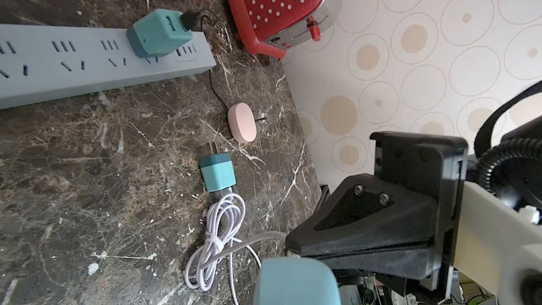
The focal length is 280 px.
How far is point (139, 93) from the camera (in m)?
0.307
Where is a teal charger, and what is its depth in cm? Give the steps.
Position in the image: (157, 34)
Opposite edges: (132, 48), (180, 21)
Apparent span = sqrt((180 - 132)^2 + (48 - 21)^2) = 55 px
True span: about 5.3 cm
Distance from the camera = focal length * true span / apparent span = 280 * 5.3 / 55 = 27.0 cm
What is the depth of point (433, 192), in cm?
15.6
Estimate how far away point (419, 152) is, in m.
0.162
